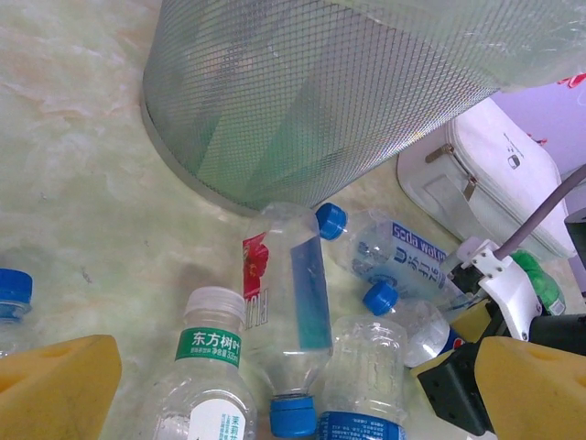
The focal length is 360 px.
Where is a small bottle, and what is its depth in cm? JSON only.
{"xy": [363, 389], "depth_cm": 25.2}
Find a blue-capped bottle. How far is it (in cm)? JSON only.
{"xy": [432, 336], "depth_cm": 31.8}
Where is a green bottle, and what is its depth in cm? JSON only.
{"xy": [546, 288], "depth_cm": 45.2}
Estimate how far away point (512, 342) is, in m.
0.083
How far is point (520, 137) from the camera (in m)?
0.549
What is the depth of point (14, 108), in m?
0.253
